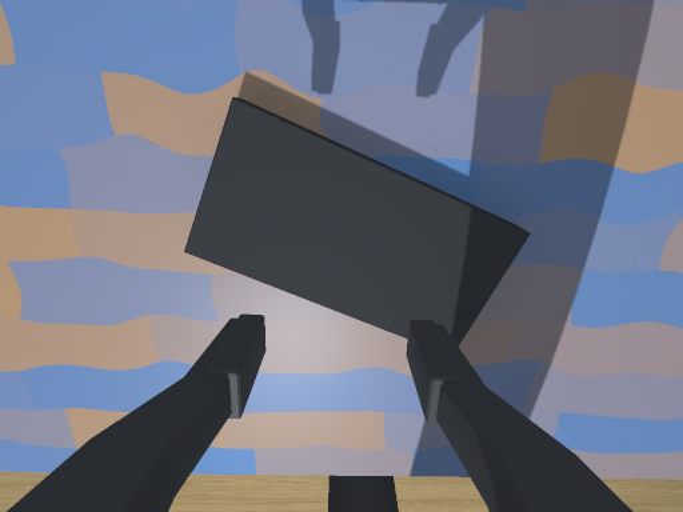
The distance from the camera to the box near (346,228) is 19.4 cm.
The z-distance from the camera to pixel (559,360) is 24.7 cm.
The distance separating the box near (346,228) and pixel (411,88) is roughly 8.0 cm.
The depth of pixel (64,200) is 20.9 cm.
